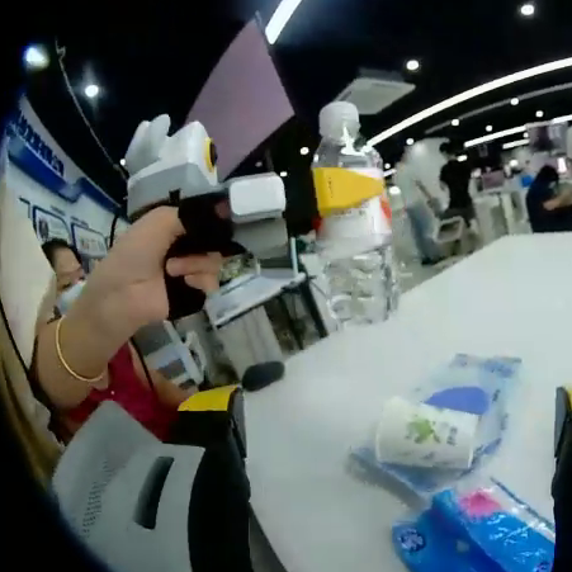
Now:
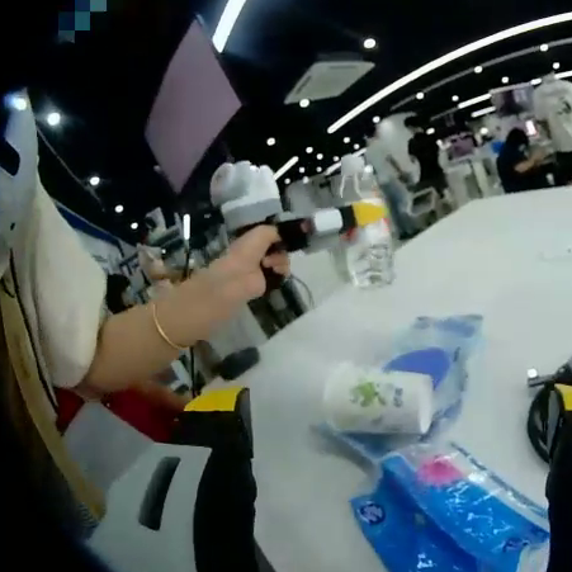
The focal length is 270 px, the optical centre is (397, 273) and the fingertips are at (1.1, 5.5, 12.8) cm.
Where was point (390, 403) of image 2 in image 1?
[444, 441]
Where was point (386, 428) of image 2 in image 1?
[436, 463]
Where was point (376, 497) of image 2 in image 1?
[418, 526]
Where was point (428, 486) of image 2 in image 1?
[470, 517]
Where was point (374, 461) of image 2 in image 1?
[423, 493]
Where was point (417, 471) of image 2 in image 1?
[459, 503]
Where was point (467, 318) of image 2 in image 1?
[506, 361]
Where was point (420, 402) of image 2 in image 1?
[470, 441]
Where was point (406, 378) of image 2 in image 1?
[458, 417]
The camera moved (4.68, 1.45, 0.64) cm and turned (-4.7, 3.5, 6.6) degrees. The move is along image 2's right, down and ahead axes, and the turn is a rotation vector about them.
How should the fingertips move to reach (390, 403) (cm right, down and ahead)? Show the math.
Match in image 1: (444, 441)
Lens distortion: too large to triangulate
Depth ≈ 19.1 cm
Right of the camera ≈ -0.5 cm
Down from the camera ≈ 10.0 cm
From the fingertips = (right, down, depth) - fingertips = (-0.5, 10.0, 19.1) - (1.1, 5.5, 12.8) = (-1.6, 4.5, 6.3) cm
Between the fingers? no
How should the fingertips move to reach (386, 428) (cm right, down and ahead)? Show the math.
Match in image 1: (436, 463)
Lens distortion: too large to triangulate
Depth ≈ 19.1 cm
Right of the camera ≈ -0.9 cm
Down from the camera ≈ 12.4 cm
From the fingertips = (right, down, depth) - fingertips = (-0.9, 12.4, 19.1) - (1.1, 5.5, 12.8) = (-2.0, 6.9, 6.3) cm
Between the fingers? no
